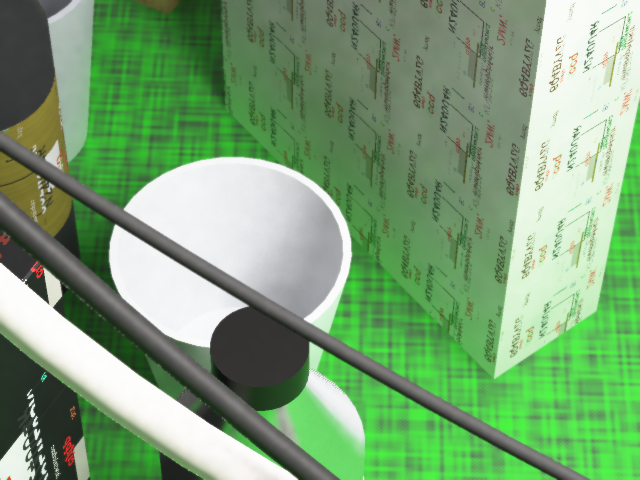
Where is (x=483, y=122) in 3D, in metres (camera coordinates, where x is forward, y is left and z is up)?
(0.715, -0.058, 0.042)

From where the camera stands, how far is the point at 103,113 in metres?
0.900

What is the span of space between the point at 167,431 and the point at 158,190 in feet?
1.200

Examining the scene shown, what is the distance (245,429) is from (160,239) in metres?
0.056

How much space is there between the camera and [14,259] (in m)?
0.577

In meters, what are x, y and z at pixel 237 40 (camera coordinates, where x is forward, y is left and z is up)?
(0.854, 0.035, 0.085)

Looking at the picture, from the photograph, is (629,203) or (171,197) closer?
(171,197)

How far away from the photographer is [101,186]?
0.874 metres

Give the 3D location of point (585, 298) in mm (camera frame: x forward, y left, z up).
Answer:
(818, -108, -24)

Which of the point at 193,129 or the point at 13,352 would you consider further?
the point at 193,129

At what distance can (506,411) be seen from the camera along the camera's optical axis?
2.637 feet

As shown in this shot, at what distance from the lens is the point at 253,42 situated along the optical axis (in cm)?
84.2

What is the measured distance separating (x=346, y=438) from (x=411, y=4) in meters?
0.169

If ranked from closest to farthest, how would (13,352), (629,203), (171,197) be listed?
1. (13,352)
2. (171,197)
3. (629,203)

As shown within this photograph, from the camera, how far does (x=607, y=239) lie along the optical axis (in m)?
0.794

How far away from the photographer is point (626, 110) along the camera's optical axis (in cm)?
73.0

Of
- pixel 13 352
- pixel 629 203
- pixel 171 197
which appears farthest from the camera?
pixel 629 203

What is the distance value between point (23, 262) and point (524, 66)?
0.193 metres

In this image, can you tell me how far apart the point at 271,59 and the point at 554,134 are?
0.556ft

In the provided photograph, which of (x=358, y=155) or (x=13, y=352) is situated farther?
(x=358, y=155)

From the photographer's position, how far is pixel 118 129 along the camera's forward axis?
2.933 ft

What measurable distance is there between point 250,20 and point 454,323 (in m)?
0.152

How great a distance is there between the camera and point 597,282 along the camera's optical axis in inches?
32.10
